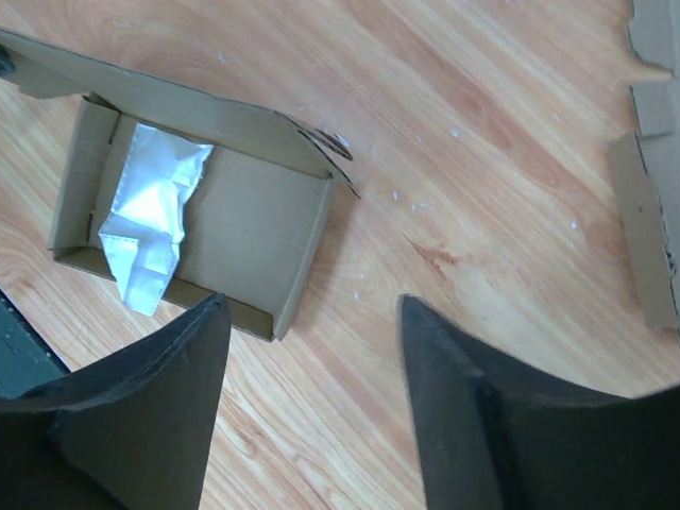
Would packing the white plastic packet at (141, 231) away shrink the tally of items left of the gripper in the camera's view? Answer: yes
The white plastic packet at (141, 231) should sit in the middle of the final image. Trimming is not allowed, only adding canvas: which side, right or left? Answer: left
